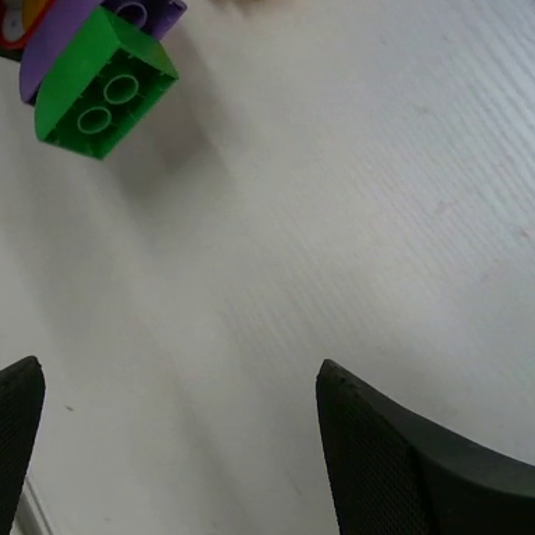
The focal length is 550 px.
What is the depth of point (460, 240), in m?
0.227
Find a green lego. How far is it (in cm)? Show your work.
Location: (112, 73)
Endpoints: (58, 146), (143, 33)
Span in the image = sqrt((143 - 58)^2 + (146 - 33)^2) = 141 px
True span: about 5.0 cm
Distance from the camera = focal length * true span / span in the image = 550 * 5.0 / 141 = 19.5 cm
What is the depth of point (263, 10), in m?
0.266
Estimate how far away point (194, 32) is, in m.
0.285
